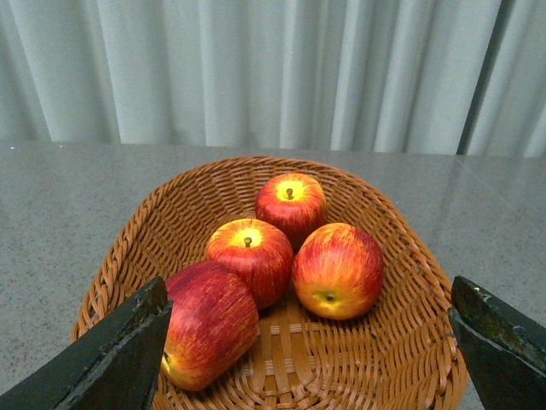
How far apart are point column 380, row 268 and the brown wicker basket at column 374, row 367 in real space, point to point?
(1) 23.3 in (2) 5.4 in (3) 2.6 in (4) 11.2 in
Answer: (3)
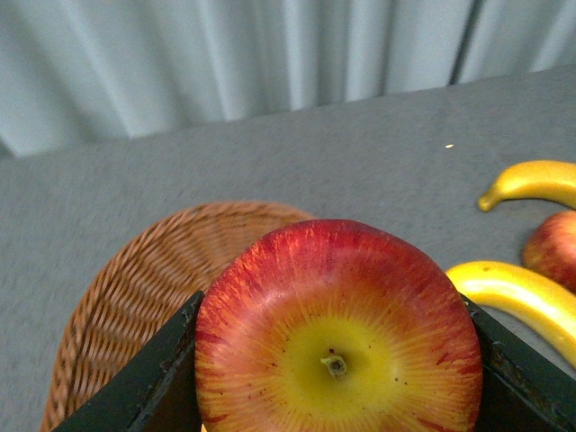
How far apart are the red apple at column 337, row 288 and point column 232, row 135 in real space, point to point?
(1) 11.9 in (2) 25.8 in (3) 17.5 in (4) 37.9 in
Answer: (3)
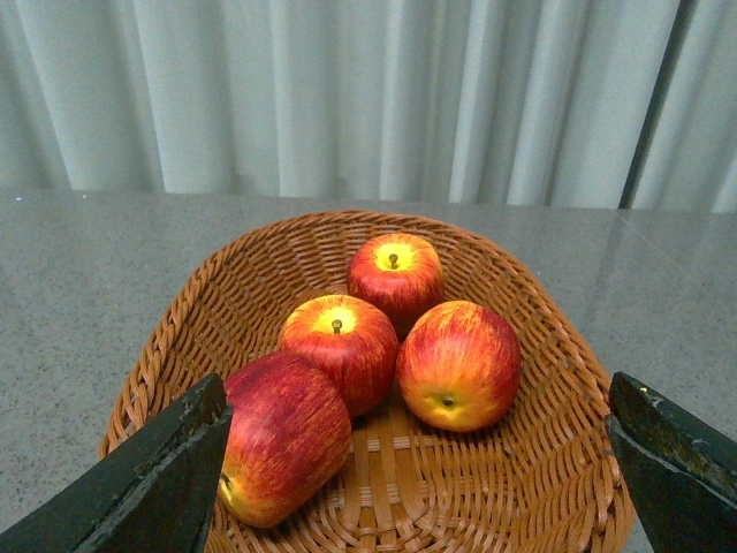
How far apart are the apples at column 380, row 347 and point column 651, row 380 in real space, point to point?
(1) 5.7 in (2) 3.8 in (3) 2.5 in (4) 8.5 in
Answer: (4)
